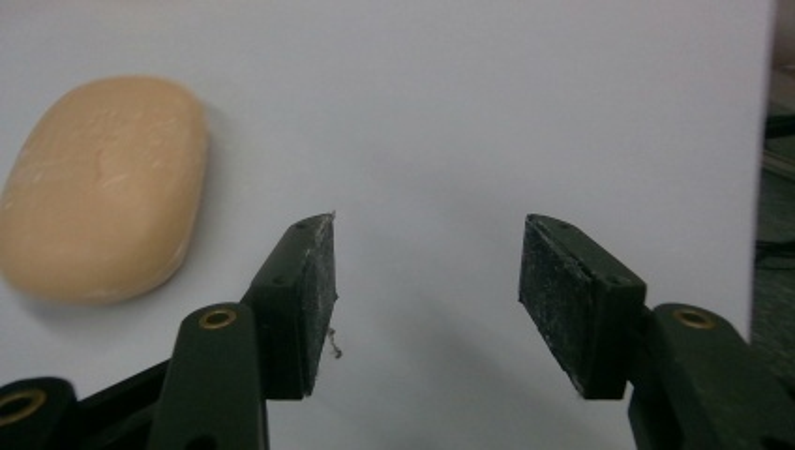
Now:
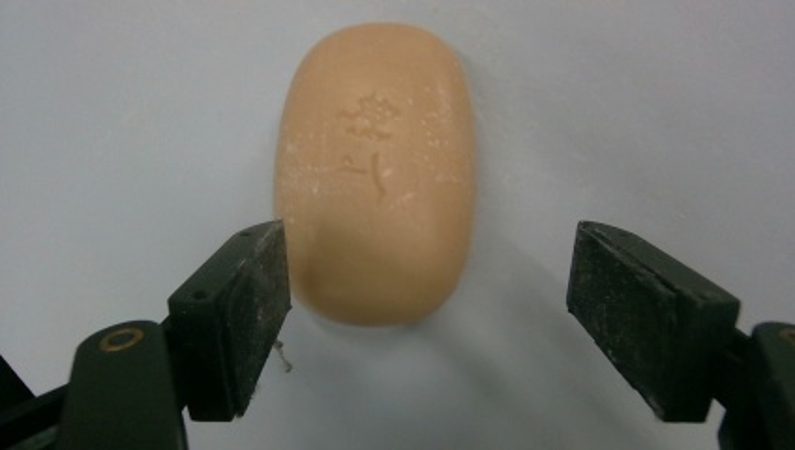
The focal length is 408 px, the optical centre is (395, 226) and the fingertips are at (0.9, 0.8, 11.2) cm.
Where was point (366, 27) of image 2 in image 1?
[119, 76]
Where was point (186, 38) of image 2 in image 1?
out of view
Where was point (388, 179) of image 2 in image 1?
[107, 166]
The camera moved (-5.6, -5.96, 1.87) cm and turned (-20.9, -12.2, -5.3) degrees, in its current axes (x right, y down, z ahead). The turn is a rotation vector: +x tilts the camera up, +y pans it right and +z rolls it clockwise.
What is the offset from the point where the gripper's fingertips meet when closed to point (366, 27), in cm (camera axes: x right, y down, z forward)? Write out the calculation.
Same point in image 1: (119, 76)
Lens distortion: small
With the camera's turn undone = (119, 76) rotated by (20.9, 12.2, 5.3) degrees = (208, -121)
Shift in x = 208 - 366 = -158 px
Pixels from centre = 208 - 395 = -187 px
Depth = (focal length × move right - pixels from centre × move ahead) / shift = (408 × (-5.6) - (-187) × 1.87) / (-158) = (-2284.8 - (-349.69)) / (-158) = -1935.11 / (-158) = 12.2 cm
Right of the camera = (x - centre x) × depth / focal length = (366 - 395) × 12.2 / 408 = -0.9 cm
Down from the camera = (y - centre y) × depth / focal length = (27 - 226) × 12.2 / 408 = -6.0 cm
From the fingertips = (right, down, depth) - fingertips = (-0.9, -6.0, 12.2) - (0.9, 0.8, 11.2) = (-1.8, -6.8, 1.0) cm
Between the fingers? no
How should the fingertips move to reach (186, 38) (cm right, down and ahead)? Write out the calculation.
Same point in image 1: out of view, so can't triangulate
Depth by eye ≈ 15.5 cm
Right of the camera = (x - centre x) × depth / focal length = (186 - 395) × 15.5 / 408 = -7.9 cm
Down from the camera = (y - centre y) × depth / focal length = (38 - 226) × 15.5 / 408 = -7.1 cm
From the fingertips = (right, down, depth) - fingertips = (-7.9, -7.1, 15.5) - (0.9, 0.8, 11.2) = (-8.8, -7.9, 4.3) cm
Between the fingers? no
